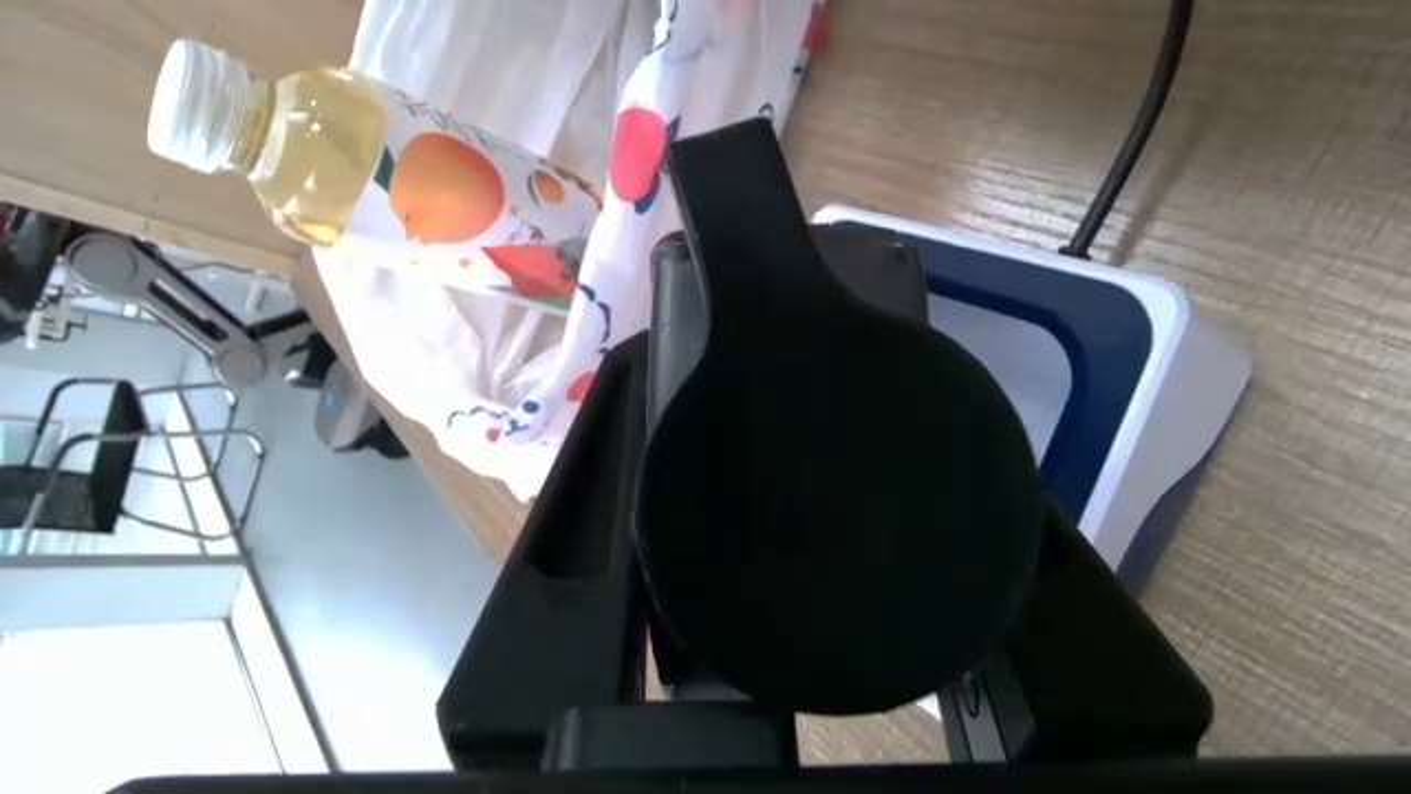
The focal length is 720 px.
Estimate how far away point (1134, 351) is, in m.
0.140
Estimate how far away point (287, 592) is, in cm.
240.9
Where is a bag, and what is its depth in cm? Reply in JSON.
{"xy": [596, 78], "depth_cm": 36.7}
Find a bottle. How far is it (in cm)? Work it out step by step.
Location: (389, 186)
Opposite edges: (336, 256), (403, 93)
Apparent span = √((403 - 336)² + (256 - 93)²) = 176 px
Actual span ≈ 6.6 cm
Depth = focal length · actual span / apparent span = 720 · 6.6 / 176 = 27.0 cm
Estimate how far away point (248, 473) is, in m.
2.911
